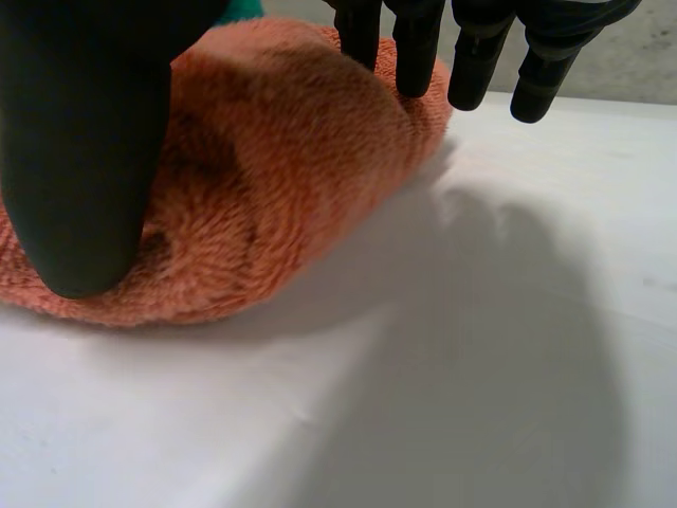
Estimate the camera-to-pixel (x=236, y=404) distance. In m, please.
approximately 0.217 m

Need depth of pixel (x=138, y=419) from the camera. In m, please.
approximately 0.214 m

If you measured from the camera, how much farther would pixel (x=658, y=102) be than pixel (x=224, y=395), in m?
approximately 0.288 m

